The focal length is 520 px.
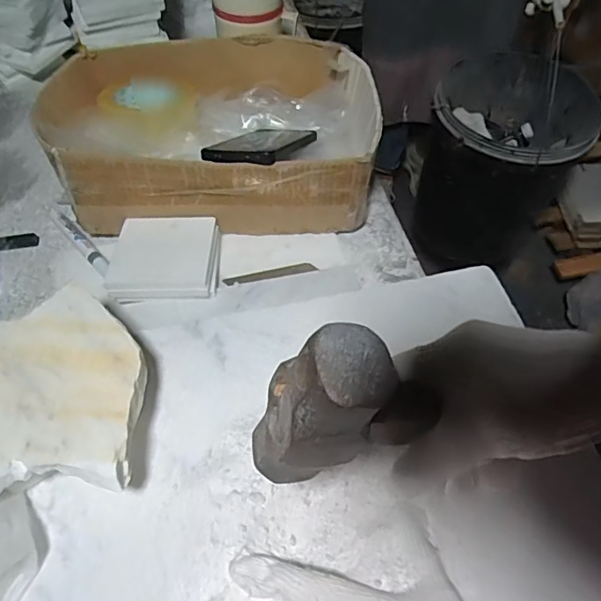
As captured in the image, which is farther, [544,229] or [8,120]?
[544,229]

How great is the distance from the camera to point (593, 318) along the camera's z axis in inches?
50.78

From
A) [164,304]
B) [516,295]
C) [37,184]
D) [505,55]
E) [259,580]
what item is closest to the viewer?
[259,580]

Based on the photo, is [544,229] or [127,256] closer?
[127,256]

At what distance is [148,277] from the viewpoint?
0.512m

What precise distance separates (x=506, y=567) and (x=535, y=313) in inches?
49.14

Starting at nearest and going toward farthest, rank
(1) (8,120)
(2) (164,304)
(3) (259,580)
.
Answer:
1. (3) (259,580)
2. (2) (164,304)
3. (1) (8,120)

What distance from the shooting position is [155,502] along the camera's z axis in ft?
1.266

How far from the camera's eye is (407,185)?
1.773m

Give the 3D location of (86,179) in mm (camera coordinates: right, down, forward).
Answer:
(-219, -124, 532)

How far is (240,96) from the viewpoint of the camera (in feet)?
2.196

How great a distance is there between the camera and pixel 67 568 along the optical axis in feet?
1.175

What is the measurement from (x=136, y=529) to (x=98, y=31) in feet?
1.929

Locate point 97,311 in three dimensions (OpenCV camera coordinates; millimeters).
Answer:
(-164, 8, 418)

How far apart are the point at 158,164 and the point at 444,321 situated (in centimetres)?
31.6

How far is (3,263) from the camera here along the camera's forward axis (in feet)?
1.888

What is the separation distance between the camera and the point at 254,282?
0.543 m

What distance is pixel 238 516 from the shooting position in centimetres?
36.1

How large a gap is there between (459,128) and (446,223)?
26.7 centimetres

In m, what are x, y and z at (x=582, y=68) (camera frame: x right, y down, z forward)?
(0.861, -0.710, 1.566)

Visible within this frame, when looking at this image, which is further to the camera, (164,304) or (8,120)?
(8,120)

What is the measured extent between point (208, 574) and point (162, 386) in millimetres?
156

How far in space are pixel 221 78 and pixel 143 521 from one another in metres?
0.540
